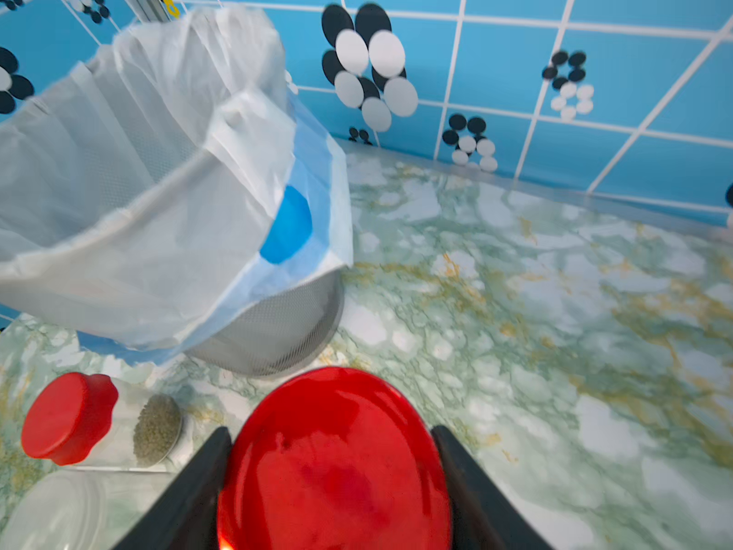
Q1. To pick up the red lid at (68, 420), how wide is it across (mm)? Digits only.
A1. 69

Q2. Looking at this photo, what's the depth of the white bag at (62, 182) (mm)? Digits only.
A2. 255

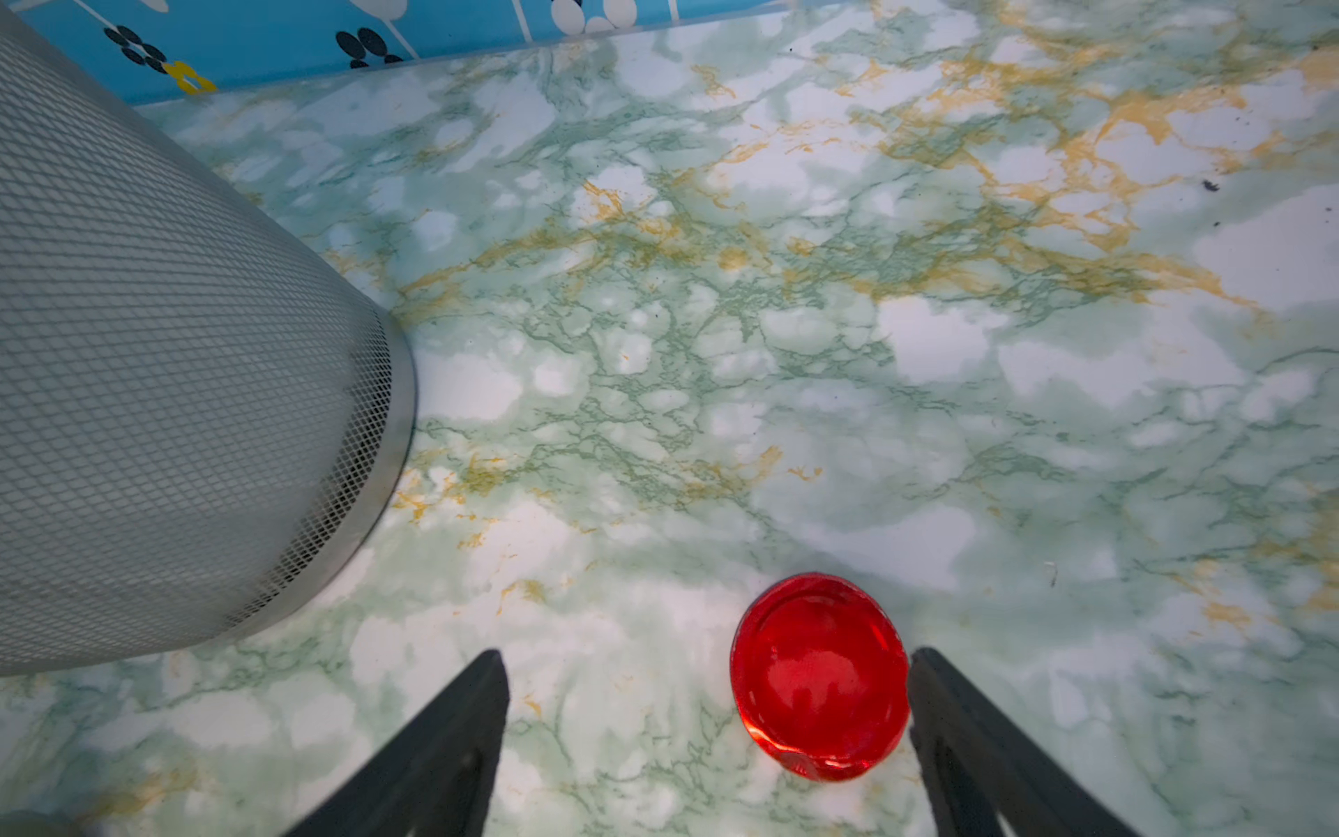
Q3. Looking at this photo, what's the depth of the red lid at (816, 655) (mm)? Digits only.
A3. 164

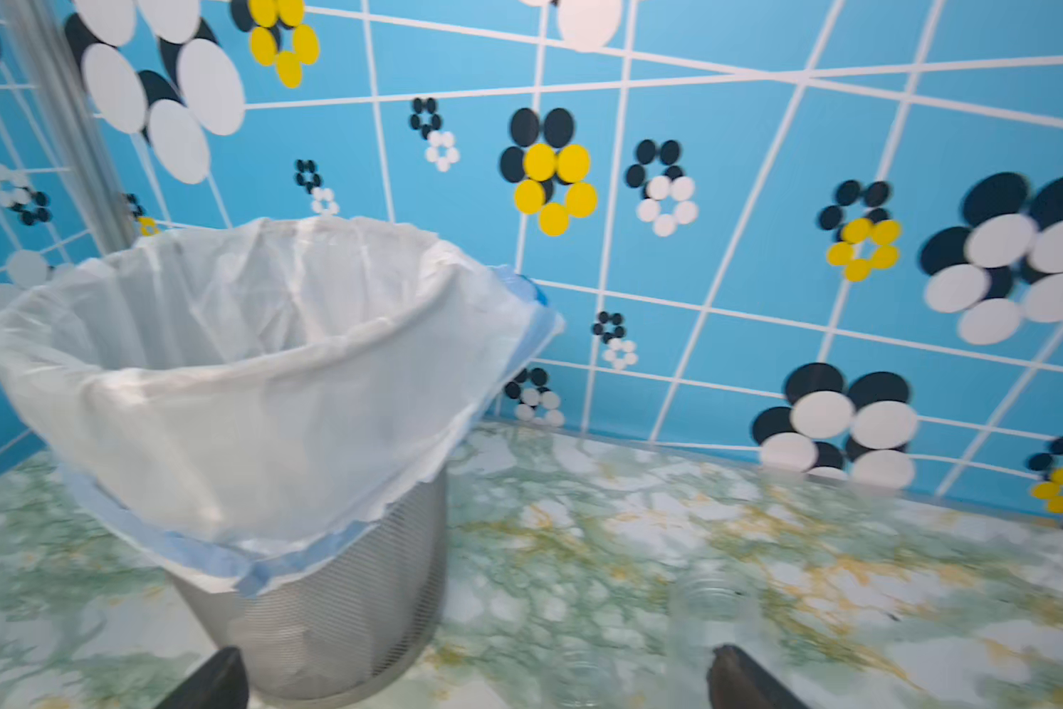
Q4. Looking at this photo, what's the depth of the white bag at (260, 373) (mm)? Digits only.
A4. 186

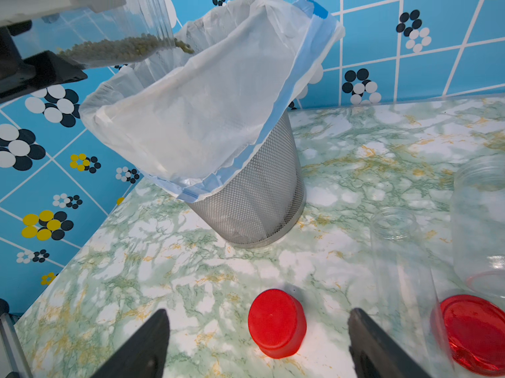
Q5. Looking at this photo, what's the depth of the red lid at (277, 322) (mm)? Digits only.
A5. 265

